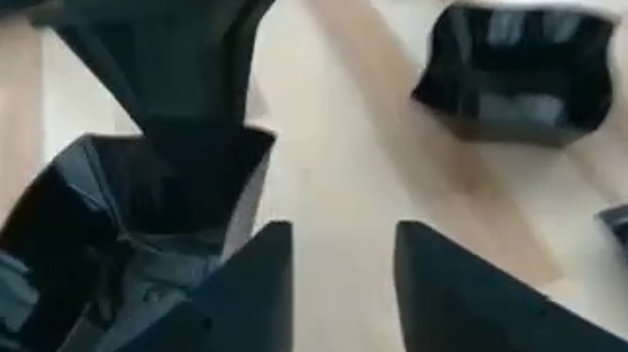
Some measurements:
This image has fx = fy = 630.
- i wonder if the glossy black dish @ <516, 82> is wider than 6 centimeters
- Yes.
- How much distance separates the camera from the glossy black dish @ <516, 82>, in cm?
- Somewhere near 33.9 centimeters.
